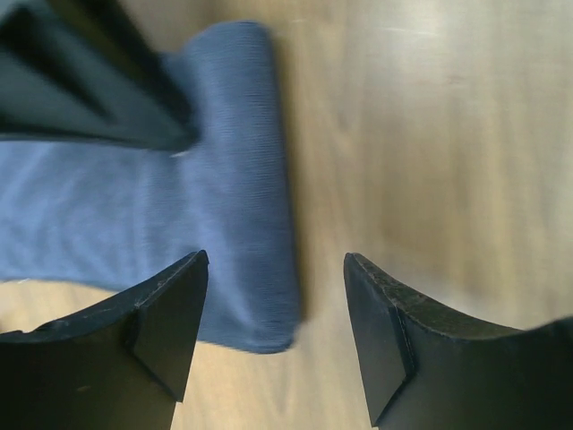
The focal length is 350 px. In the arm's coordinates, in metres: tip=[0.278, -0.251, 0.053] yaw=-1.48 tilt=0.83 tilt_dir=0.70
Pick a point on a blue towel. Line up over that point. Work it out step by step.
Blue towel: at (100, 215)
Going straight down, the gripper lands at: (315, 237)
Gap right in the image ≈ -0.172 m
Gap up in the image ≈ -0.005 m (measured in the arm's xy plane; from this camera angle, the point appears above the landing spot)
Image right, in the arm's axes = (cos(yaw), sin(yaw)) = (cos(-1.48), sin(-1.48)) = (0.091, -0.996)
Image up, in the arm's axes = (-sin(yaw), cos(yaw)) = (0.996, 0.091)
Move = gap right * image right + gap up * image up = -0.172 * (0.091, -0.996) + (-0.005) * (0.996, 0.091) = (-0.021, 0.171) m
New position = tip + move = (0.278, -0.251) + (-0.021, 0.171) = (0.257, -0.080) m
Distance to move = sqrt((-0.021)^2 + 0.171^2) = 0.172 m
Already lined up (within 0.02 m)? 0.172 >= 0.02, so no
